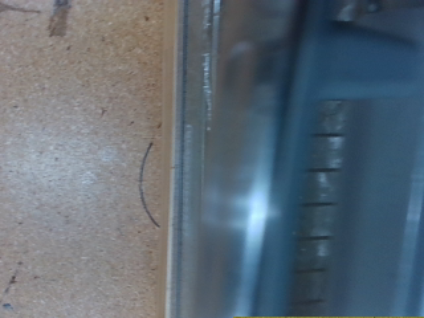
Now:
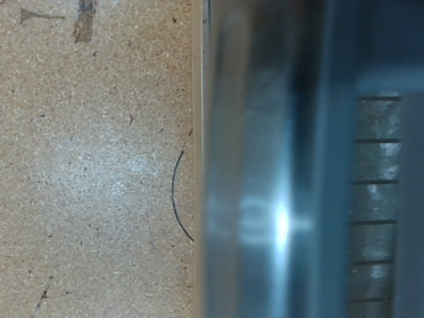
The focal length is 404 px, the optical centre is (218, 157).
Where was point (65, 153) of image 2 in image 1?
[37, 143]
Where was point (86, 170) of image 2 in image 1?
[57, 159]
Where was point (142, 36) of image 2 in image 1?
[115, 32]
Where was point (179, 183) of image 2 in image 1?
[147, 173]
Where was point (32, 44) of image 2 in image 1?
[7, 36]
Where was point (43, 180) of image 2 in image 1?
[14, 170]
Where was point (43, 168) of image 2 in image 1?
[14, 158]
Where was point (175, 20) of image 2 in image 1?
[147, 18]
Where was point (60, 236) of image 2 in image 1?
[30, 223]
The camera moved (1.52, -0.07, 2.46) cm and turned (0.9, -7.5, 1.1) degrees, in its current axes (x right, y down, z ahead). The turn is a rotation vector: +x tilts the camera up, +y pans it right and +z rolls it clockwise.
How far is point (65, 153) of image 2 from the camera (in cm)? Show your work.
Same point in image 1: (37, 143)
Lens distortion: small
Without the rotation = (37, 143) rotated by (-0.9, 7.5, -1.1) degrees = (97, 153)
Shift in x = 97 − 65 = 32 px
Pixels from centre = 97 − 218 = -121 px
Depth = (focal length × move right − pixels from centre × move ahead) / shift = (404 × 1.52 − (-121) × 2.46) / 32 = (614.08 − (-297.66)) / 32 = 911.74 / 32 = 28.5 cm
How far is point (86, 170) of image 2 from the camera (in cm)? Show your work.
Same point in image 1: (57, 159)
Lens distortion: small
Without the rotation = (57, 159) rotated by (-0.9, 7.5, -1.1) degrees = (116, 168)
Shift in x = 116 − 86 = 30 px
Pixels from centre = 116 − 218 = -102 px
Depth = (focal length × move right − pixels from centre × move ahead) / shift = (404 × 1.52 − (-102) × 2.46) / 30 = (614.08 − (-250.92)) / 30 = 865 / 30 = 28.8 cm
